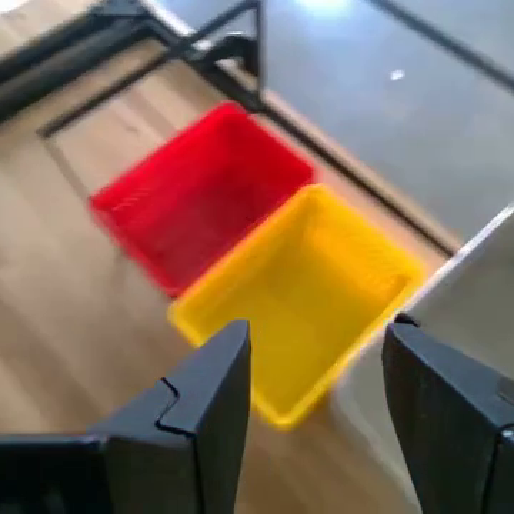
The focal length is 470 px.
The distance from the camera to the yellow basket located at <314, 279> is 446 mm.
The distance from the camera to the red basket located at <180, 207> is 455 mm.
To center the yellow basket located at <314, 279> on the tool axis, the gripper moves 26 mm to the right and 119 mm down.
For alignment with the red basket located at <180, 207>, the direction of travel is left.
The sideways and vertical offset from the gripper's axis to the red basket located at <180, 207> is 105 mm to the left and 57 mm down.
